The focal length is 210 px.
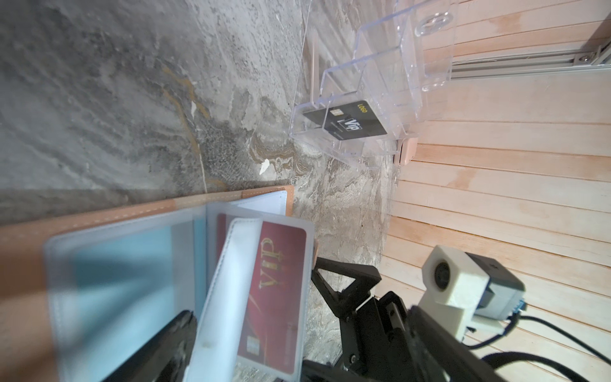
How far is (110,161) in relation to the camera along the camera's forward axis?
8.6cm

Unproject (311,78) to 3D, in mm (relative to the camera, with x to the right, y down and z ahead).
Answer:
(9, -95, 186)

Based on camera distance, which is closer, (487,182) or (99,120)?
(99,120)

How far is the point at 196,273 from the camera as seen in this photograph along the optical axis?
0.411 ft

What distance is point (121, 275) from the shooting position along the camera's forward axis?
0.093m

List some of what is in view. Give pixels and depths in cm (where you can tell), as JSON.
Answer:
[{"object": "red card", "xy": [276, 287]}, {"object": "black card", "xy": [347, 120], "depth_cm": 19.0}, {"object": "teal card", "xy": [132, 264], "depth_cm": 9.6}]

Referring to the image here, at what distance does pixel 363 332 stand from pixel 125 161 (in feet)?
0.716

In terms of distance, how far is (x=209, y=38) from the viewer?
0.109 m

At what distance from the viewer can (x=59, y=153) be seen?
0.074 metres

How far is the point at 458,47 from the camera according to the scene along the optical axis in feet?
1.886

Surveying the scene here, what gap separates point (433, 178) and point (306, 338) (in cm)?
62.2

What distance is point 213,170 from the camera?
0.410ft

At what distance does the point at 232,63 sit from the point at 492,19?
66.6 cm

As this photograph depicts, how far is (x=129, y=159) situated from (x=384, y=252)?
30.95 inches

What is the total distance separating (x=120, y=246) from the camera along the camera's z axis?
0.301ft

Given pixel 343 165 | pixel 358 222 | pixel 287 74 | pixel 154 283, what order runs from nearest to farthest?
pixel 154 283 < pixel 287 74 < pixel 343 165 < pixel 358 222

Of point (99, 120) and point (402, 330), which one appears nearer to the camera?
point (99, 120)

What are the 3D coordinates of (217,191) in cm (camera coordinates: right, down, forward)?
(-5.0, -0.2, 13.0)
